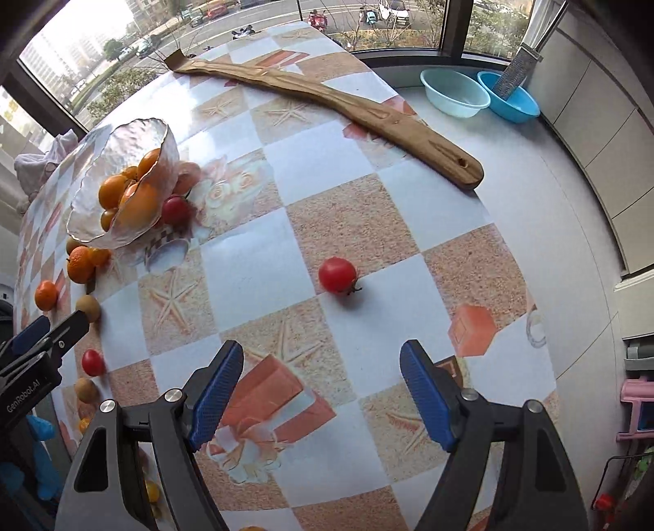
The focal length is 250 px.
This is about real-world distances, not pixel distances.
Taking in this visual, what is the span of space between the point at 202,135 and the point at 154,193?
9.4 centimetres

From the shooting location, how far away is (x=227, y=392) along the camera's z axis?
3.57 inches

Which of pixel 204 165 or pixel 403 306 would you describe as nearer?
pixel 403 306

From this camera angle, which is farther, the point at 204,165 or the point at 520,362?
the point at 204,165

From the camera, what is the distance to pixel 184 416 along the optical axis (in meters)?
0.063

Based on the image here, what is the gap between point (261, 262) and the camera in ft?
0.499

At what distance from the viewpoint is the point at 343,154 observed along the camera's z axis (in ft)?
0.539

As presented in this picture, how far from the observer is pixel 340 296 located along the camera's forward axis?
141 millimetres

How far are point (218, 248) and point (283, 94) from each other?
0.536 feet

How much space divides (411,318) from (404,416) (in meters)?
0.056

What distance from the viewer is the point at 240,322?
14.5 centimetres

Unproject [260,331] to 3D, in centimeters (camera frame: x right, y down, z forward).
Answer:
(-3.5, 3.1, 14.2)

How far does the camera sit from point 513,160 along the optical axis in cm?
72.6

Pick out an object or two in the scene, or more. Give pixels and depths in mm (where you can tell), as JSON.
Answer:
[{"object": "long wooden board", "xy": [327, 102], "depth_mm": 170}, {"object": "bowl", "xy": [119, 151]}, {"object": "lone red cherry tomato", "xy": [337, 275], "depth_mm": 128}]

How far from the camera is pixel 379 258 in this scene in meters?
0.143

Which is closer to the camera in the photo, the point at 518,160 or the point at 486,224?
the point at 486,224

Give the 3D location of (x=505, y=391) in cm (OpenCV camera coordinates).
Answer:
(11.2, 6.8, 11.1)

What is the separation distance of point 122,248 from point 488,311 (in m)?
0.287
